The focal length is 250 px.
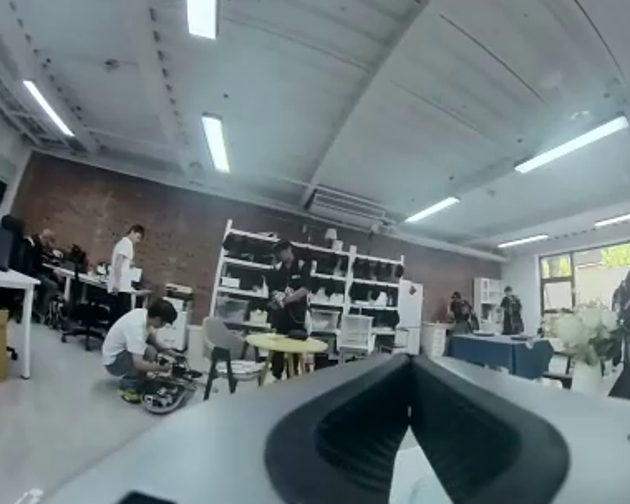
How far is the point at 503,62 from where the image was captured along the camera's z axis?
1.216 m

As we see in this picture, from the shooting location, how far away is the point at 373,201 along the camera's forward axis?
14.263 feet

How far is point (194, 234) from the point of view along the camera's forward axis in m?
4.265

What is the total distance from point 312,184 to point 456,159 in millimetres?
2092

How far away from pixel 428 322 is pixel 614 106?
4.705m

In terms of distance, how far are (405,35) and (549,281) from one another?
514.9cm

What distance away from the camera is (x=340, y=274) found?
4.136 metres

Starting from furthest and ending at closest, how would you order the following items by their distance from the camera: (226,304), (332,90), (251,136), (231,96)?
(226,304)
(251,136)
(231,96)
(332,90)

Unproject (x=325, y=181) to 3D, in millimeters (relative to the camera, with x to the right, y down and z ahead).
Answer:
(139, -1114, 3967)

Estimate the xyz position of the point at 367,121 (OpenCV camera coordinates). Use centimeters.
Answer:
(47.9, -137.1, 241.4)

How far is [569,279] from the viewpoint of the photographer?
3.186m

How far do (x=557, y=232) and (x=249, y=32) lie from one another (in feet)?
18.744

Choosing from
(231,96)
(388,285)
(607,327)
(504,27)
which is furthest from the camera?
(388,285)

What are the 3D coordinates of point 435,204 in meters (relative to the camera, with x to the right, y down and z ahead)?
(1.650, -0.671, 3.182)

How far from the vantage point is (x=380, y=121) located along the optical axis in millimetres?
2352

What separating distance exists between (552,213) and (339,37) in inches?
168.20

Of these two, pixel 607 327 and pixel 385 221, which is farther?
pixel 385 221

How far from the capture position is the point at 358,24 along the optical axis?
4.564ft

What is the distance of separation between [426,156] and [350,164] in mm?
1071

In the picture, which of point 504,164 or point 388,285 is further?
point 388,285

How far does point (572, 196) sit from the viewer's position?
2.423m

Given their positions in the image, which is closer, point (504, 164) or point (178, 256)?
point (504, 164)

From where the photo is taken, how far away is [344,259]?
164.80 inches
